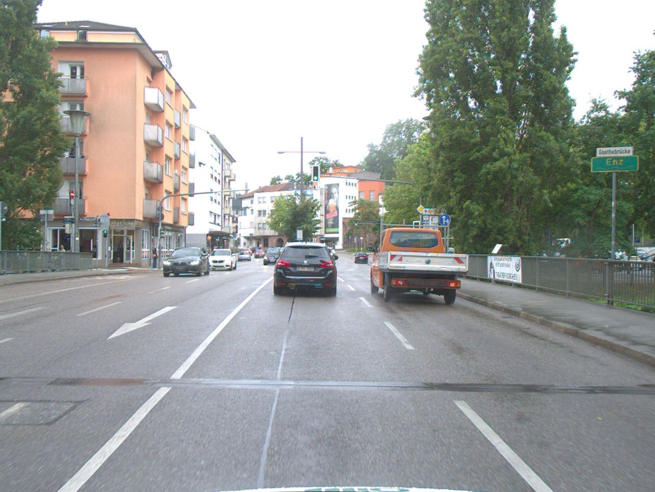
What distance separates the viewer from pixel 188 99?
66427 mm

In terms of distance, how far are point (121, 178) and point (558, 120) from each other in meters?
31.6

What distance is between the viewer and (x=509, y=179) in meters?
38.7

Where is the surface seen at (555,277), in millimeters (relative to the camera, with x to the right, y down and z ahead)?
(6488, 848, 18888)

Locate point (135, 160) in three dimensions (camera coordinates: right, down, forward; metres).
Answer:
(-14.71, -6.21, 50.48)

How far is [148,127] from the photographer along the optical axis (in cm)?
5287

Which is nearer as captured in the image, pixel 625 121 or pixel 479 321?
pixel 479 321

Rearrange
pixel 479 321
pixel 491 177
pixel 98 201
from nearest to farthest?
pixel 479 321
pixel 491 177
pixel 98 201

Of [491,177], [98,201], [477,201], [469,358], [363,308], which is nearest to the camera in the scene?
[469,358]

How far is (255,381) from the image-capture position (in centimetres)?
723

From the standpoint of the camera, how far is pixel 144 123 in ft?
173

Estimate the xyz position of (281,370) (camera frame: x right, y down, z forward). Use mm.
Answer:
(-534, 1374, 7675)

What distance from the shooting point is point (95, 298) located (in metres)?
16.4

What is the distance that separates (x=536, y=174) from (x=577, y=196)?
3.09m

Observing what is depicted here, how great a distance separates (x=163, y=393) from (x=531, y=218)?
37038mm

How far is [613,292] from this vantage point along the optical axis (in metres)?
15.3

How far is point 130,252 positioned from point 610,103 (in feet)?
118

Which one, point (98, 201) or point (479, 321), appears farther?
point (98, 201)

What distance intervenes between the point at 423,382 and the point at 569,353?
3.04m

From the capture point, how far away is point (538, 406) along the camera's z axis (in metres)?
6.30

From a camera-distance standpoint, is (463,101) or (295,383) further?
(463,101)

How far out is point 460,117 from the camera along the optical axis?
126ft

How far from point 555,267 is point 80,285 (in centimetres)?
1497
